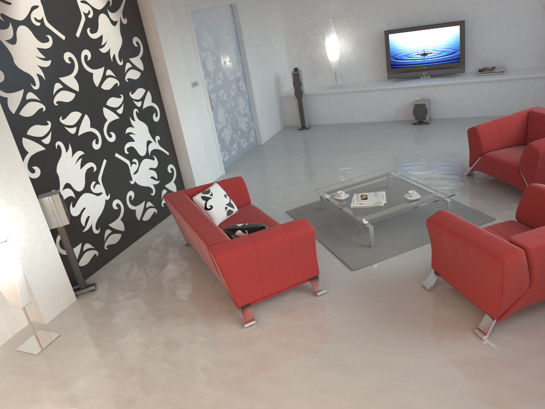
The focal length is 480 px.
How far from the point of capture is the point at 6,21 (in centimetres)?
438

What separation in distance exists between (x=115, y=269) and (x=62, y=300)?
740 mm

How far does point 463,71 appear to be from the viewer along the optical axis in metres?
8.50

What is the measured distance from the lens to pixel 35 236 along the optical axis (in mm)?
4486

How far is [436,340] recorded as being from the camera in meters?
3.56

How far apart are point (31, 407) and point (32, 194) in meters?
1.86

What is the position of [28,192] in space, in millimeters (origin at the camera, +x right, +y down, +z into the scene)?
(-2231, -109, 4407)

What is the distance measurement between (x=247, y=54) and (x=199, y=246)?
490 centimetres

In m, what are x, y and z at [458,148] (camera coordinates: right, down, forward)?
(2.74, -0.82, 7.10)

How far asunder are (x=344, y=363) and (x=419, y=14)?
716 cm

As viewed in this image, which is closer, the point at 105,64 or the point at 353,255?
the point at 353,255

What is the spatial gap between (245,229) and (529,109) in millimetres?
4001

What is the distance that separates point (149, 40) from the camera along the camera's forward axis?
6.08 meters

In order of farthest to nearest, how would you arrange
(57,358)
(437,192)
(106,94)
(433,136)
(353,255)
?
1. (433,136)
2. (106,94)
3. (437,192)
4. (353,255)
5. (57,358)

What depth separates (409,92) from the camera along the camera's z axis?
8.68 meters

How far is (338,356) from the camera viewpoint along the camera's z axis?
3.56 m

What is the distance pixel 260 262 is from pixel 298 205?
2.26 m

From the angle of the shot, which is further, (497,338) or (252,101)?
(252,101)

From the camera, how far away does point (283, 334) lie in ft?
12.8

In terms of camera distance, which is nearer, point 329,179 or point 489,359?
point 489,359

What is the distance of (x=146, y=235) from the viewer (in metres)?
6.12

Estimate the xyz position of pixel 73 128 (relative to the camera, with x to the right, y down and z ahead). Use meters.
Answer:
(-2.10, -0.80, 5.09)

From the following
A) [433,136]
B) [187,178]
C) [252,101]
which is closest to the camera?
[187,178]
